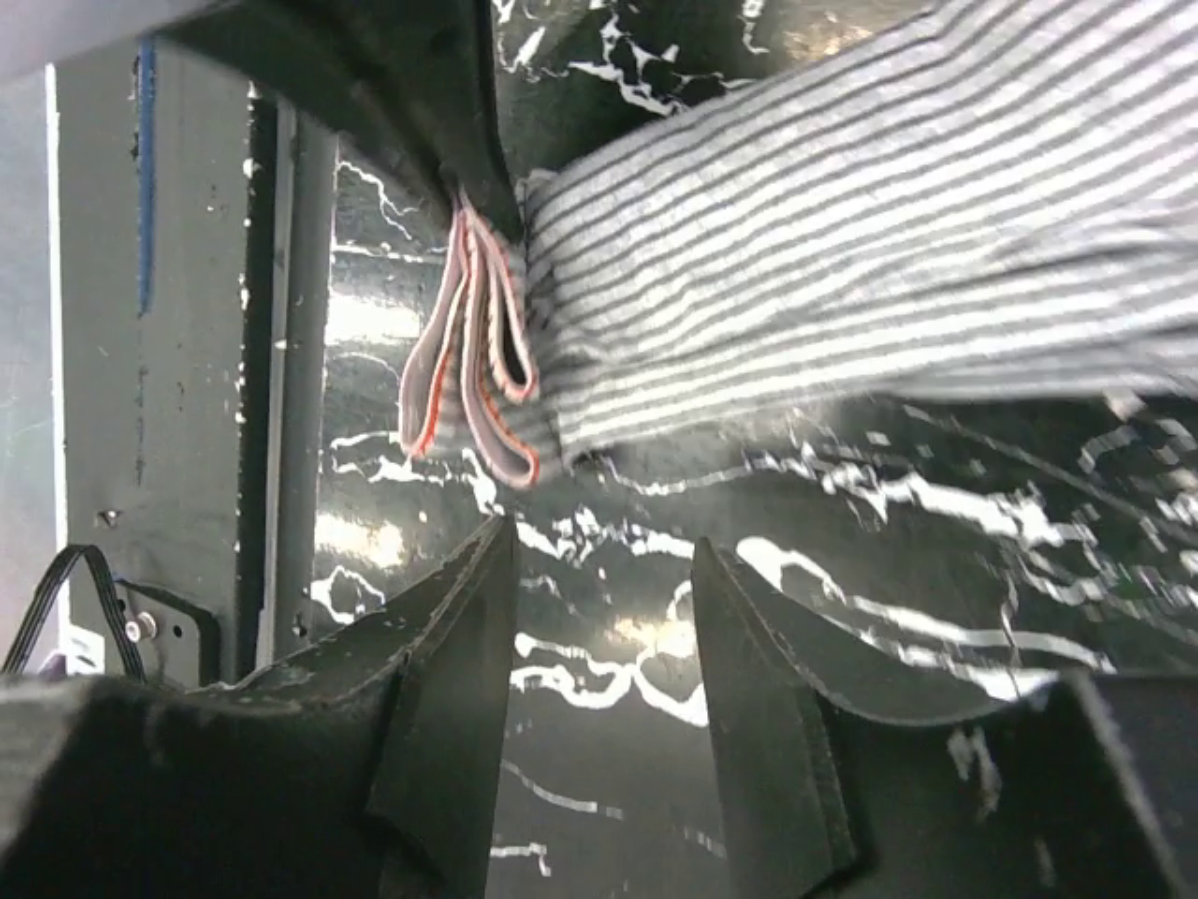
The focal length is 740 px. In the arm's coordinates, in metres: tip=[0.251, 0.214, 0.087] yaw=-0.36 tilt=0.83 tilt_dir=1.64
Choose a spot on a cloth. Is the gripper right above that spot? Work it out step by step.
Cloth: at (946, 210)
Going straight down, the gripper lands at: (711, 488)
Gap right in the picture ≈ 0.061 m
Gap up in the picture ≈ 0.072 m
Picture right, in the arm's axes = (cos(yaw), sin(yaw)) = (cos(-0.36), sin(-0.36)) = (0.936, -0.352)
Picture up, in the arm's axes = (-sin(yaw), cos(yaw)) = (0.352, 0.936)
Move = gap right × picture right + gap up × picture up = 0.061 × (0.936, -0.352) + 0.072 × (0.352, 0.936) = (0.082, 0.046) m
New position = tip + move = (0.251, 0.214) + (0.082, 0.046) = (0.333, 0.260) m
Length of the move = √(0.082² + 0.046²) = 0.094 m
Lined up (within 0.02 m)? 0.094 ≥ 0.02, so no
